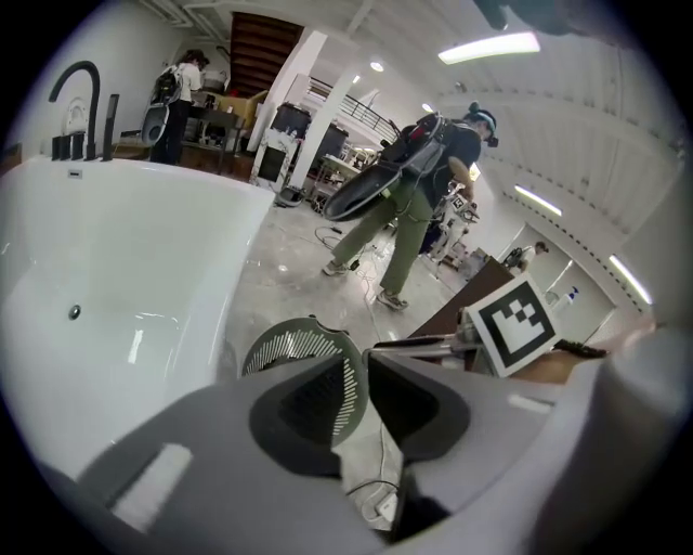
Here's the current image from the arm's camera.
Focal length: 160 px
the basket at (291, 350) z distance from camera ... 535 mm.
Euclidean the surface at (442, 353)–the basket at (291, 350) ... 534 mm.
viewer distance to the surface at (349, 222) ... 2468 mm.
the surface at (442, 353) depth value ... 131 mm.
